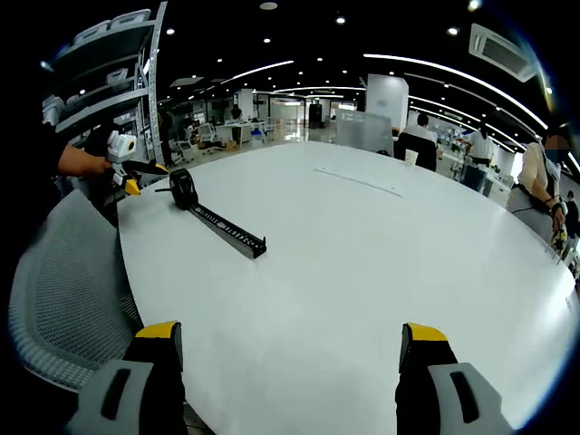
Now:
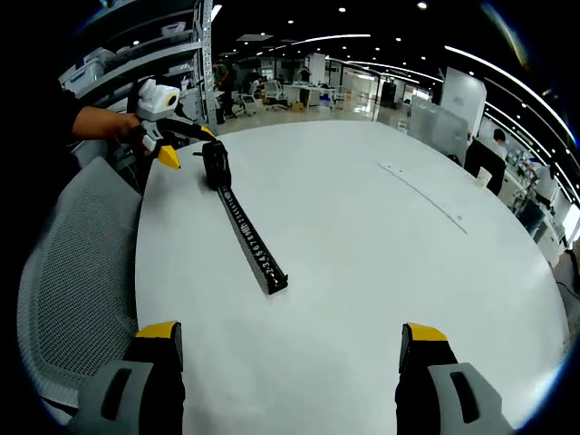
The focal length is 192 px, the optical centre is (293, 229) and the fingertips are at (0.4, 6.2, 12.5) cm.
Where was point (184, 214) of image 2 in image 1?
[161, 230]
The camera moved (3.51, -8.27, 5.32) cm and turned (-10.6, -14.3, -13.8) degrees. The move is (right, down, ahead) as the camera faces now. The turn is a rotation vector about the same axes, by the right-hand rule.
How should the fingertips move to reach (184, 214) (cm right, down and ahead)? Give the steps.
Same point in image 1: (161, 230)
Lens distortion: too large to triangulate
Estimated depth: about 29.3 cm
Right of the camera: about -18.8 cm
Down from the camera: about -2.7 cm
Offset = (right, down, depth) - fingertips = (-18.8, -2.7, 29.3) - (0.4, 6.2, 12.5) = (-19.2, -8.9, 16.8) cm
If I closed now, would that point be between the fingertips? no
